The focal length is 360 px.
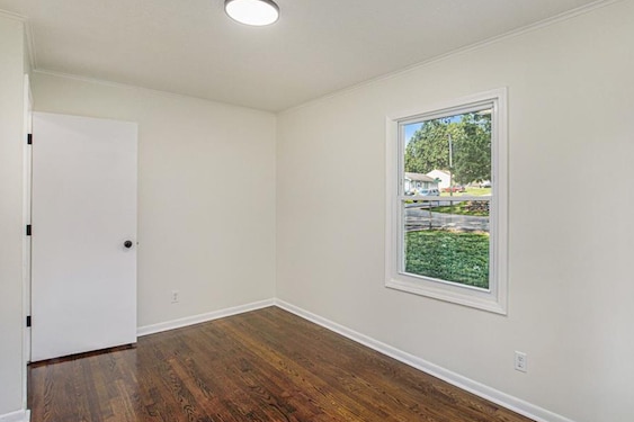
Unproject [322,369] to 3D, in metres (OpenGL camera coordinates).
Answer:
(0.05, -1.31, -3.01)

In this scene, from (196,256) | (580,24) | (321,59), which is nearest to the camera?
(580,24)

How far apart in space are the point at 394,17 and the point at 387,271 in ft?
6.83

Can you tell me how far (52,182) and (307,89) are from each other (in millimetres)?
2468

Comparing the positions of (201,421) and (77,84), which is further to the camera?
(77,84)

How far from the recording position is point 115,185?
3.47 meters

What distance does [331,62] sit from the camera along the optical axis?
298 cm

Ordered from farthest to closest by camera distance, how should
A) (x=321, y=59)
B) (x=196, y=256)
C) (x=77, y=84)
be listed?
(x=196, y=256) > (x=77, y=84) > (x=321, y=59)

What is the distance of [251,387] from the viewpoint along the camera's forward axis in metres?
2.74

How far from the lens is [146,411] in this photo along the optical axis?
97.1 inches

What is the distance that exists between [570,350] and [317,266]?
2543 mm

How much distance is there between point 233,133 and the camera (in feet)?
14.5

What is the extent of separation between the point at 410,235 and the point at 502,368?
123 centimetres

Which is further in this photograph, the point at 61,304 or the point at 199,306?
the point at 199,306

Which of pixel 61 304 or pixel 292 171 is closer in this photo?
pixel 61 304

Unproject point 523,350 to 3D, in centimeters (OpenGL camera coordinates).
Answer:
(137, -93, -235)

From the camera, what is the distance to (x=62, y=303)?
3.28 m

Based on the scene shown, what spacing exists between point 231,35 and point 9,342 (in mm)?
2434

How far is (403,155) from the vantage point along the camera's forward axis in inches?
128

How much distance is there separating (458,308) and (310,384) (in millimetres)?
1270

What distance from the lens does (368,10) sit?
2.15m

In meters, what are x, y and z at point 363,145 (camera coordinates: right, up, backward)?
(0.46, 0.65, -3.53)

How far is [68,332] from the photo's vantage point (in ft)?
10.8
